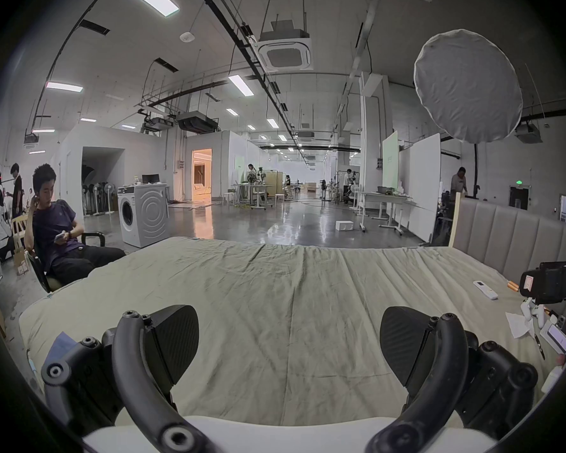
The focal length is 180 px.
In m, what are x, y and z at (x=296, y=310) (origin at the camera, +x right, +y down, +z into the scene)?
(0.036, 0.240, 0.478)

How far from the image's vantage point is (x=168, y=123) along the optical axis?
223.43 inches

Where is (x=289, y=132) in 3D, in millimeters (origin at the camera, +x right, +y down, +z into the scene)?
(261, -4179, 7326)

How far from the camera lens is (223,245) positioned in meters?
1.013

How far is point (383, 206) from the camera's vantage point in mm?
4611

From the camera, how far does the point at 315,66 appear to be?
14.454 feet

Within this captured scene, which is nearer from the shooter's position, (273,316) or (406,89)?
(273,316)

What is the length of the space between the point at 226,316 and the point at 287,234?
272.9 cm

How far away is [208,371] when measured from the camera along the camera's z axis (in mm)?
265

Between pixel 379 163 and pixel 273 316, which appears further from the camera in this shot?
pixel 379 163

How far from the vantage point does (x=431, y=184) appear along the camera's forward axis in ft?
7.109

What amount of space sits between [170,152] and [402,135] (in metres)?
9.356

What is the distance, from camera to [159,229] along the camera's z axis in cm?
225.1

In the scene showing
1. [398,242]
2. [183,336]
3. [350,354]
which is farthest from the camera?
[398,242]

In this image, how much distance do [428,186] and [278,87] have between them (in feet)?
21.378

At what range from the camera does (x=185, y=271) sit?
669 millimetres

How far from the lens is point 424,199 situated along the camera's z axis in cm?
240.9

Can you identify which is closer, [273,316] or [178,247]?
[273,316]

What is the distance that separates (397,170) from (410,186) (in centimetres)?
46.2

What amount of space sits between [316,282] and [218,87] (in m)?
7.714

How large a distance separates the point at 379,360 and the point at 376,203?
5.563m

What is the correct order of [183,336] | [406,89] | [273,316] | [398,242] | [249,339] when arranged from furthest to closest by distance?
1. [406,89]
2. [398,242]
3. [273,316]
4. [249,339]
5. [183,336]

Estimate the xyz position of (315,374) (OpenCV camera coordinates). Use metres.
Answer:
(0.060, 0.291, 0.275)
